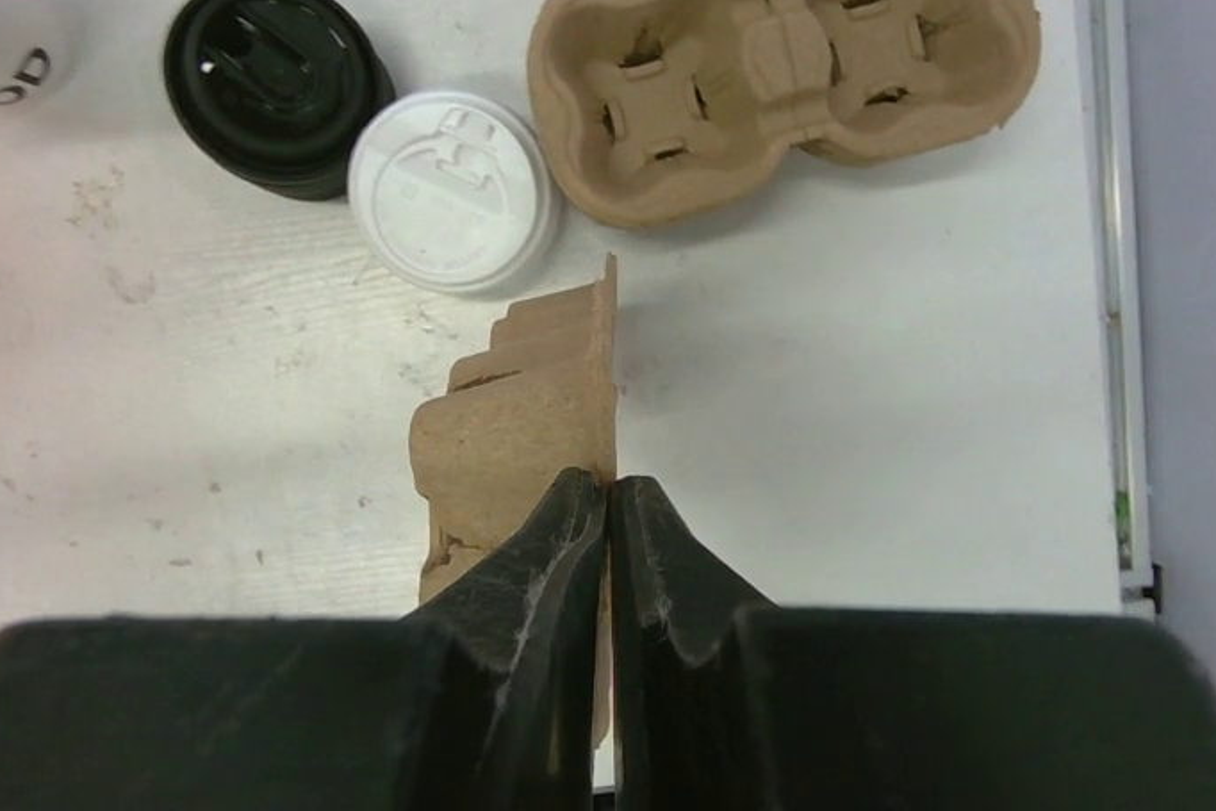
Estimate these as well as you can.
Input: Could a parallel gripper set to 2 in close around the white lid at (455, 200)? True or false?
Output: False.
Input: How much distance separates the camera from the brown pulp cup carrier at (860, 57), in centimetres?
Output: Approx. 36 cm.
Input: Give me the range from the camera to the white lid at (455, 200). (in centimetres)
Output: Approx. 34 cm.
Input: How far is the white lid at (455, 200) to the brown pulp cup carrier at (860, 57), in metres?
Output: Approx. 0.20 m.
